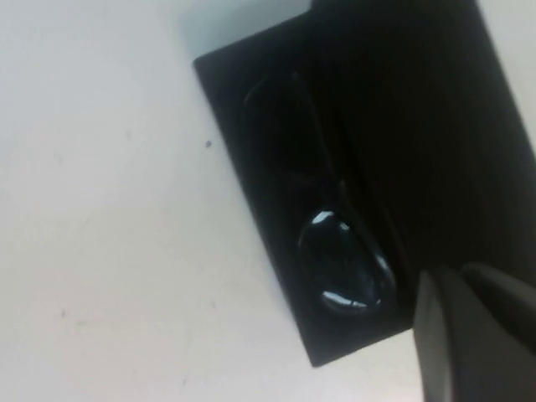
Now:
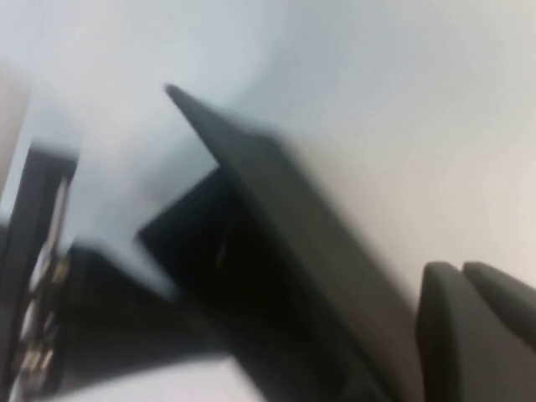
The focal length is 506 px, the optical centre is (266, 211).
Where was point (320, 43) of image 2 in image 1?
out of view
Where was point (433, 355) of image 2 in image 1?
on the gripper
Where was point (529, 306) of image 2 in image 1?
on the gripper
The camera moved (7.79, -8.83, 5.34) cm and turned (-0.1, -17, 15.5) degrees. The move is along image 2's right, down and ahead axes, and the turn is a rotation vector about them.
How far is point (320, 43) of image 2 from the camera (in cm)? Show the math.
In image 1: out of view, so can't triangulate
Depth by eye ~ 22.1 cm
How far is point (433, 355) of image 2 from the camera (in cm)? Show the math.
In image 1: it moves with the camera, so can't triangulate
Depth by eye ~ 10.5 cm
